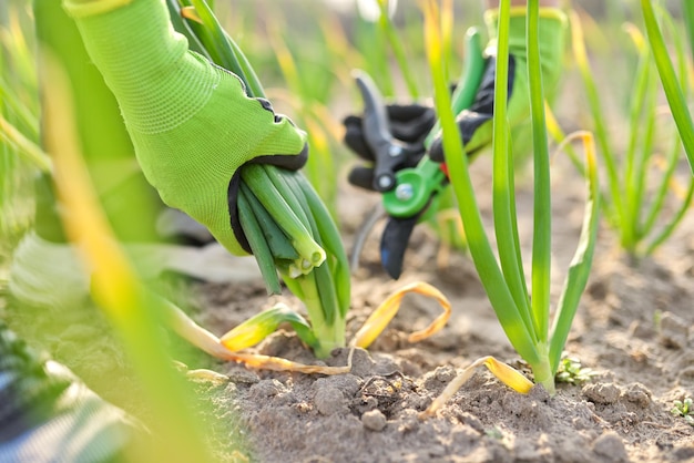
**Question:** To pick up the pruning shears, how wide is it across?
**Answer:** I'd estimate 62 mm.

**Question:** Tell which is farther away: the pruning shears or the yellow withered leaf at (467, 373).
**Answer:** The pruning shears is deeper.

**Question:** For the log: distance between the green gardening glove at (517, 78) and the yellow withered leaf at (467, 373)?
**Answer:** It's about 224 mm.

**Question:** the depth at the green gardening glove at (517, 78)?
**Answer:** The camera is 711 mm from the green gardening glove at (517, 78).

